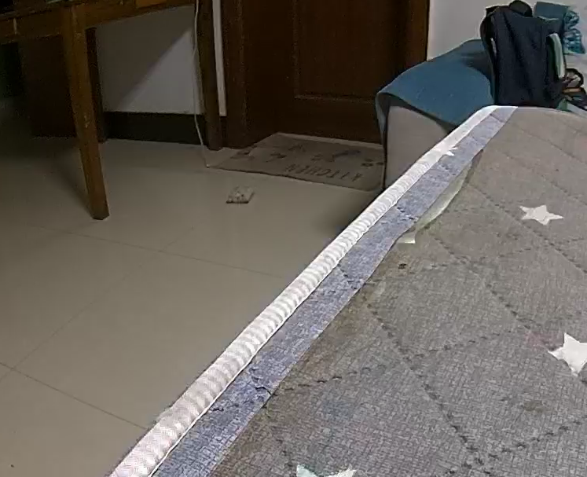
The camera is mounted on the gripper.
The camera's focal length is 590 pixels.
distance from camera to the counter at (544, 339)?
0.21 m

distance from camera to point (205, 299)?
1.53 m

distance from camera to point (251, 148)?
2.56 m

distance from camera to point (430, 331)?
0.22 m

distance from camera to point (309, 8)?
2.41 m

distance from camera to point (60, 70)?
2.89 m

